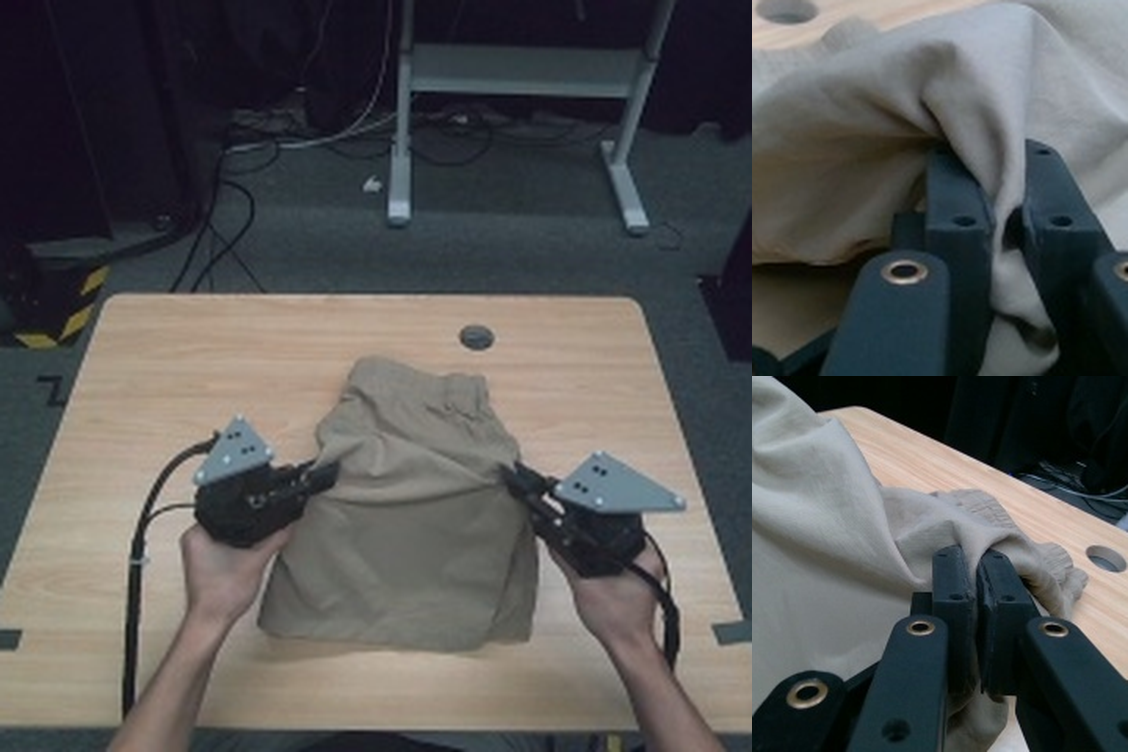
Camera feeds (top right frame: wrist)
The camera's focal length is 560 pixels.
- Depth estimate for the fabric at (1005, 75), please.
- Estimated at 94 millimetres.
- Tell which is farther away: the surface at (841, 91) or the surface at (1072, 300).
- The farther one is the surface at (841, 91).
- What's the difference between how far the surface at (850, 160) is and how far the surface at (892, 277) is from the camera?
- That's about 58 millimetres.
